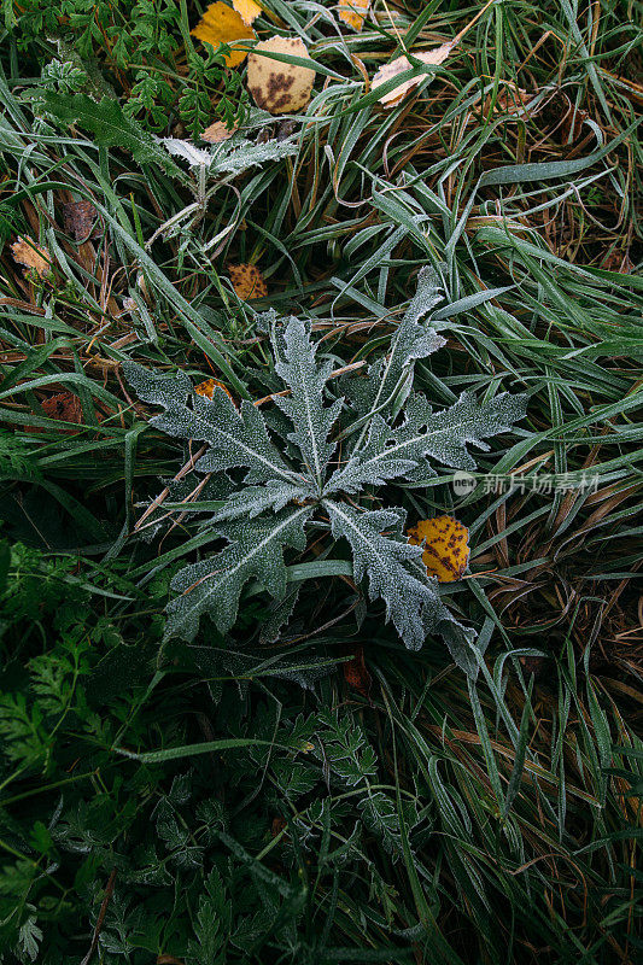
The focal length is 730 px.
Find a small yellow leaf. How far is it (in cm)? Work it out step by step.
Location: (402, 68)
Edges: (373, 89), (452, 44)
Size in the image = √((452 − 373)² + (89 − 44)²) = 91 px
Real size ≈ 7.0 cm
Distance from the camera = focal length × real size / size in the image = 730 × 7.0 / 91 = 56.2 cm
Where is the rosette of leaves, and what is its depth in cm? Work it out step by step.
Location: (326, 472)
Edges: (174, 577), (521, 396)
Size in the image = √((521 − 174)² + (577 − 396)²) = 391 px
Real size ≈ 26.1 cm
Distance from the camera = focal length × real size / size in the image = 730 × 26.1 / 391 = 48.7 cm
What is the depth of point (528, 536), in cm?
52.6
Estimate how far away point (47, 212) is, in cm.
54.3
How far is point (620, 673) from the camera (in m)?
0.525
